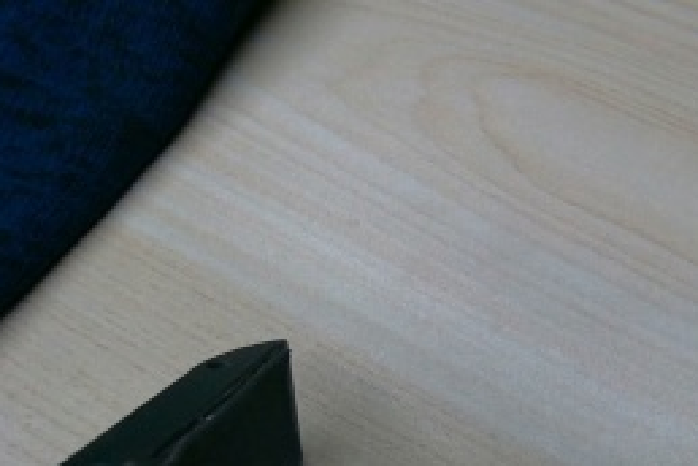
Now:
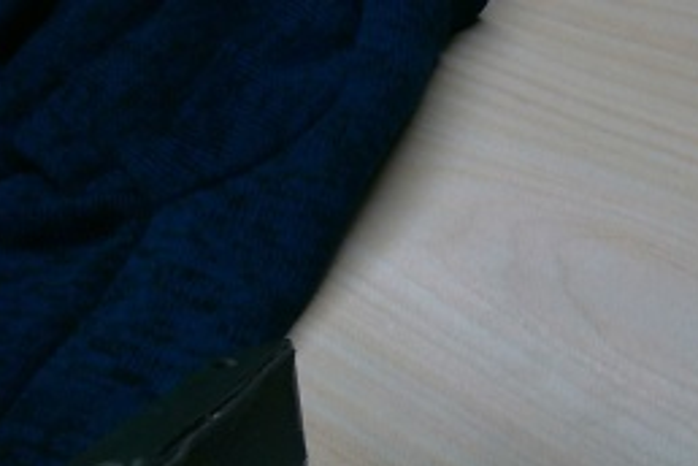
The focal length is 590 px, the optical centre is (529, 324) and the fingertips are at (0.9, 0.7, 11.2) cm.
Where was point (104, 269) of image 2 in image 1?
out of view
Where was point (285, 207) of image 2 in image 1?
[141, 9]
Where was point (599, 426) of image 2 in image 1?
[514, 260]
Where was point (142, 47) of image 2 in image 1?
out of view
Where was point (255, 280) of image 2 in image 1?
[102, 94]
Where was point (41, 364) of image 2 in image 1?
out of view
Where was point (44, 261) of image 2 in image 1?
out of view
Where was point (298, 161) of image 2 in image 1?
out of view
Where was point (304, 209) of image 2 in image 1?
[165, 13]
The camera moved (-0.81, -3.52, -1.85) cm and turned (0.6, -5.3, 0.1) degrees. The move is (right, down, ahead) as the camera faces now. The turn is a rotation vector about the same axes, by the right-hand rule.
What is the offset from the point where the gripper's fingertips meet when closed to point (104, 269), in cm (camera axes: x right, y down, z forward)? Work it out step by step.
Same point in image 1: out of view, so can't triangulate
Depth by eye ≈ 15.2 cm
Right of the camera ≈ -11.1 cm
Down from the camera ≈ -1.4 cm
From the fingertips = (right, down, depth) − fingertips = (-11.1, -1.4, 15.2) − (0.9, 0.7, 11.2) = (-12.0, -2.1, 4.0) cm
Between the fingers? no
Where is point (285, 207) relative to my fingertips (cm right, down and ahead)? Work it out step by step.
Same point in image 1: (141, 9)
Lens distortion: small
Corrected for the turn = (141, 9) rotated by (-0.6, 5.3, -0.1) degrees = (216, 34)
Shift in y = 34 − 207 = -173 px
Pixels from centre = 34 − 324 = -290 px
Depth = (focal length × move down − pixels from centre × move ahead) / shift = (590 × (-3.52) − (-290) × (-1.85)) / (-173) = (-2076.8 − 536.5) / (-173) = -2613.3 / (-173) = 15.1 cm
Right of the camera = (x − centre x) × depth / focal length = (285 − 529) × 15.1 / 590 = -6.2 cm
Down from the camera = (y − centre y) × depth / focal length = (207 − 324) × 15.1 / 590 = -3.0 cm
From the fingertips = (right, down, depth) − fingertips = (-6.2, -3.0, 15.1) − (0.9, 0.7, 11.2) = (-7.1, -3.7, 3.9) cm
Between the fingers? no
